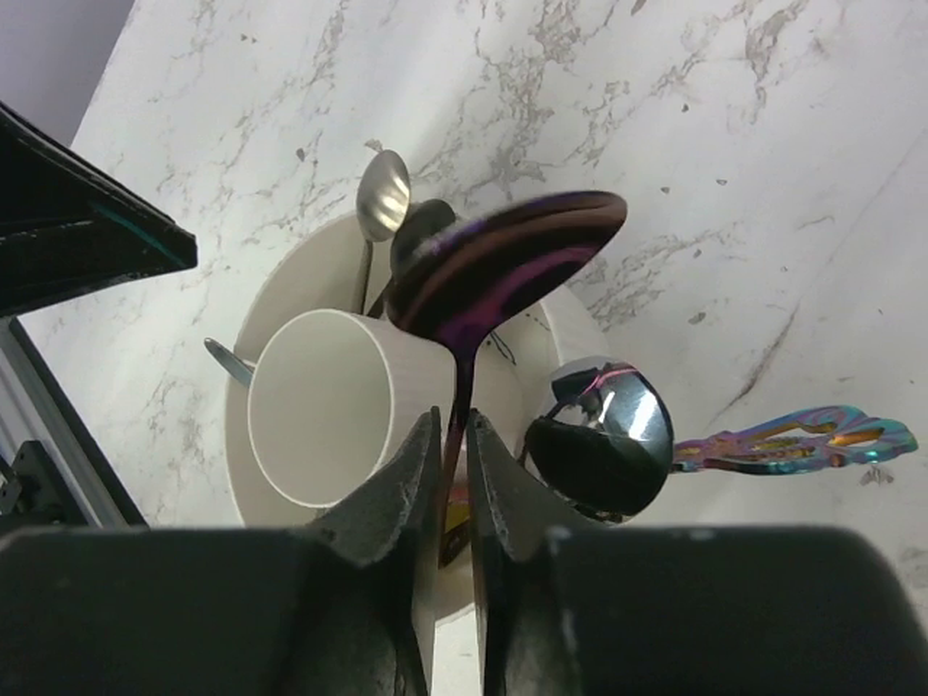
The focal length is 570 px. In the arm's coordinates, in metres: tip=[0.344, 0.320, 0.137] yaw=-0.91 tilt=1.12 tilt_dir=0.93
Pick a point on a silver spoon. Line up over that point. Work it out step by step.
Silver spoon: pixel (382, 203)
Spot straight below the gripper: (587, 440)
Gap right in the picture ≈ -0.037 m
Gap up in the picture ≈ 0.078 m
Picture right, in the arm's axes = (cos(yaw), sin(yaw)) = (cos(-0.91), sin(-0.91)) = (0.614, -0.790)
Picture up, in the arm's axes = (-sin(yaw), cos(yaw)) = (0.790, 0.614)
Move = gap right × picture right + gap up × picture up = -0.037 × (0.614, -0.790) + 0.078 × (0.790, 0.614) = (0.039, 0.077) m
New position = tip + move = (0.344, 0.320) + (0.039, 0.077) = (0.383, 0.397) m
Length of the move = √(0.039² + 0.077²) = 0.086 m
Lined up before moving (within 0.02 m)? 0.086 ≥ 0.02, so no
